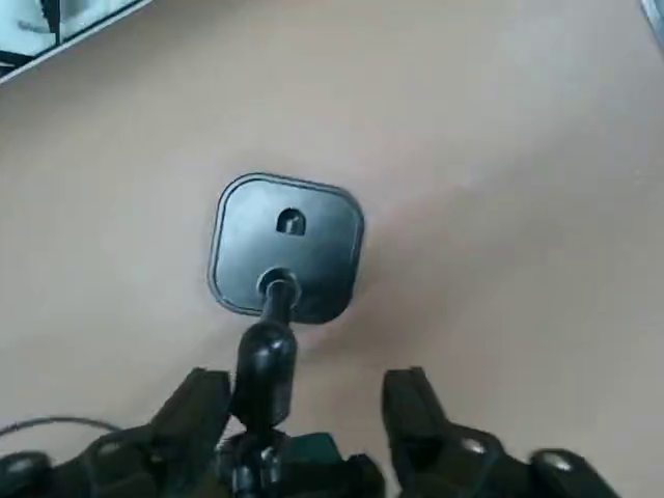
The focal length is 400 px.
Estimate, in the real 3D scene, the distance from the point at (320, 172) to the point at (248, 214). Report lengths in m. 0.074 m
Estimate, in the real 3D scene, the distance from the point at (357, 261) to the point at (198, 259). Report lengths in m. 0.140 m
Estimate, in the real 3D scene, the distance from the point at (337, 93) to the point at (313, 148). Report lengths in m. 0.053 m
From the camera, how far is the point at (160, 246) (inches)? 13.8 in
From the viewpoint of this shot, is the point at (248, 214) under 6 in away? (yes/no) no
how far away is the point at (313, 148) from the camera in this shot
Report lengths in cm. 35.6 cm
